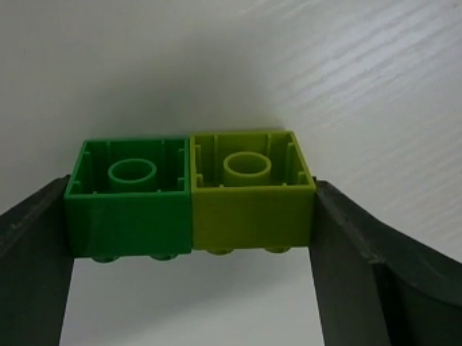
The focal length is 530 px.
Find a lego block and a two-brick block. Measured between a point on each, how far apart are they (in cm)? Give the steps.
Lego block: at (252, 181), depth ≈ 13.9 cm
Two-brick block: at (216, 191), depth ≈ 13.2 cm
Difference in the image plane ≈ 1.0 cm
Depth difference = 13.9 − 13.2 = 0.7 cm
Total distance = √(difference in the image plane² + depth difference²) = √(1.0² + 0.7²) = 1.2 cm
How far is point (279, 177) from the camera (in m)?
0.16
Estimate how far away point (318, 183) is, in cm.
14.0
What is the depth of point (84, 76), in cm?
14.8
